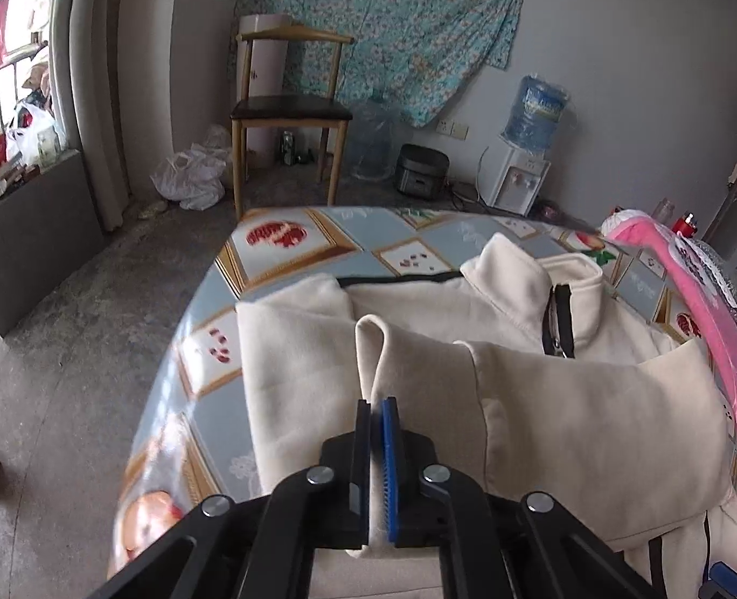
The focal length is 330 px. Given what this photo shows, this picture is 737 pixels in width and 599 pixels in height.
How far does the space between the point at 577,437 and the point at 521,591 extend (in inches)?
5.84

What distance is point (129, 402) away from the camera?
1.958 feet

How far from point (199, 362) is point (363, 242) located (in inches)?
7.89

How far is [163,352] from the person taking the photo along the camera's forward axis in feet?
2.34

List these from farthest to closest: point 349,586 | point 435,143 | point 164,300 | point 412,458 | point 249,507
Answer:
point 435,143, point 164,300, point 349,586, point 412,458, point 249,507

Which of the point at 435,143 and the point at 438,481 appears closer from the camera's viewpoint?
the point at 438,481

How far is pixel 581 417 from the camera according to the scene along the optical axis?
0.557 ft

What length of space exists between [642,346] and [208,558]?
0.41 m

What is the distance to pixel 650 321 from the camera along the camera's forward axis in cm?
33.1

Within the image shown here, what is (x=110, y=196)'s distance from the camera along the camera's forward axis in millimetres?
929

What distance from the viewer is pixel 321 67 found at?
4.379 feet

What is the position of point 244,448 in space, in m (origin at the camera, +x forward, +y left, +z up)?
(0.172, 0.074, -0.087)

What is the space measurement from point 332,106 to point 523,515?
4.099ft

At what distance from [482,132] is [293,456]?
1.85 m

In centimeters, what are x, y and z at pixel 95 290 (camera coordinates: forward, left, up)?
(79.7, 87.4, 5.3)

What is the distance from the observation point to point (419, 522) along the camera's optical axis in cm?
6.2

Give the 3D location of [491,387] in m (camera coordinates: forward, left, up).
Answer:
(0.159, -0.064, -0.045)

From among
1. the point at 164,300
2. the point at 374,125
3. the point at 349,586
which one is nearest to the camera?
the point at 349,586

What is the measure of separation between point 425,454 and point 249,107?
118.3 cm

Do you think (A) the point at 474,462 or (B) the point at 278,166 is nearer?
(A) the point at 474,462

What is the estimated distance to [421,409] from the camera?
0.13 meters

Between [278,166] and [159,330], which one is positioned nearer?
[159,330]

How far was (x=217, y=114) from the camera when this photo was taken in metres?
1.27
